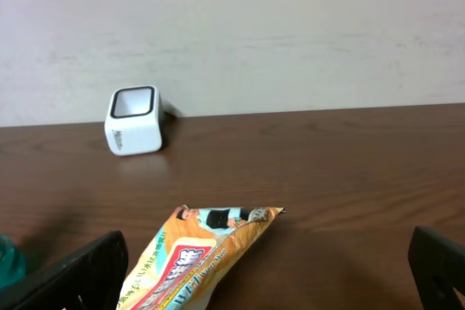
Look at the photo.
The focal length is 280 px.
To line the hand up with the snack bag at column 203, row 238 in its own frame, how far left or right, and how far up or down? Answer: 0.055 m to the left; 0.103 m down
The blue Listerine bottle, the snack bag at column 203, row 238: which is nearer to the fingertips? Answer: the snack bag
